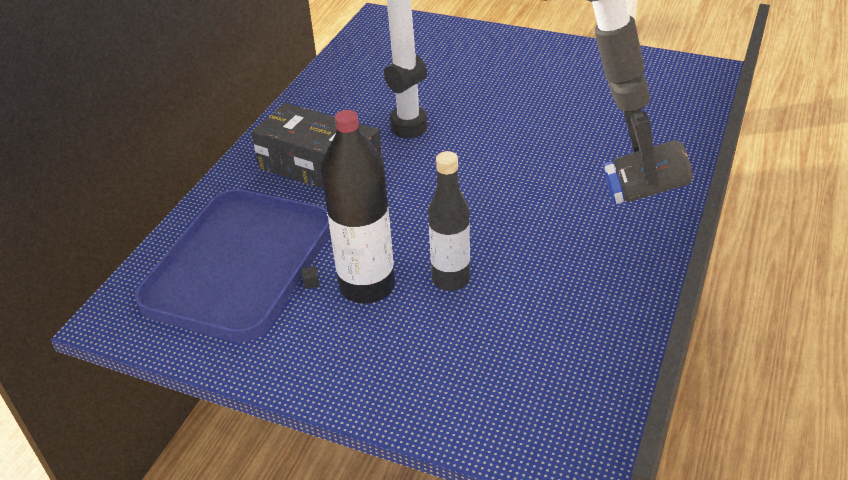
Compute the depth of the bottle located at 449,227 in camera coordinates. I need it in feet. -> 4.2 ft
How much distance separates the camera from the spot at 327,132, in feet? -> 5.0 ft
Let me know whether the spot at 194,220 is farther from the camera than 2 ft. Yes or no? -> yes
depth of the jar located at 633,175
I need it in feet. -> 4.1 ft
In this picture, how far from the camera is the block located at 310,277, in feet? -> 4.5 ft
